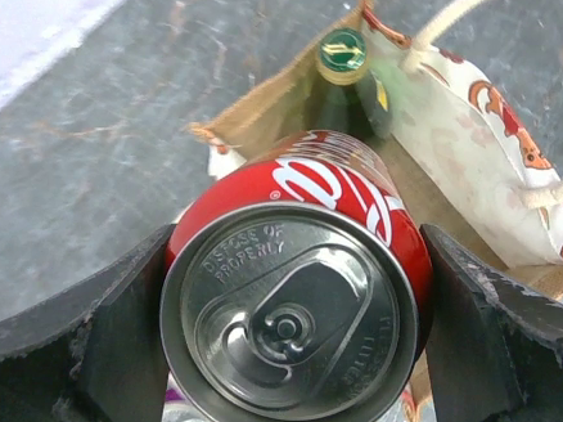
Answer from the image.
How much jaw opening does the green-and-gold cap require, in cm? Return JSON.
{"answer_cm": 2.5}
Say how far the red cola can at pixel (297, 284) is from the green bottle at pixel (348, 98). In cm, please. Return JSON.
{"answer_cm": 21.0}
